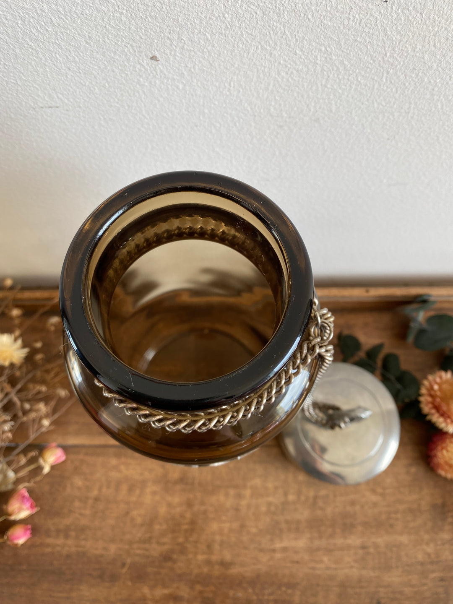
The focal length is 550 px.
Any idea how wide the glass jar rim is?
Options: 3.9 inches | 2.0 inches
3.9 inches

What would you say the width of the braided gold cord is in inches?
0.3 inches

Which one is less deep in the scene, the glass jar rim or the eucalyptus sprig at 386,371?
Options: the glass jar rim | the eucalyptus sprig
the glass jar rim

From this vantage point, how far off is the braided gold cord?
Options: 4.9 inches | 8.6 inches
8.6 inches

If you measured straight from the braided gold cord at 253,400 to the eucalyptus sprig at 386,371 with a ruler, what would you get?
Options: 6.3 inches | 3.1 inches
6.3 inches

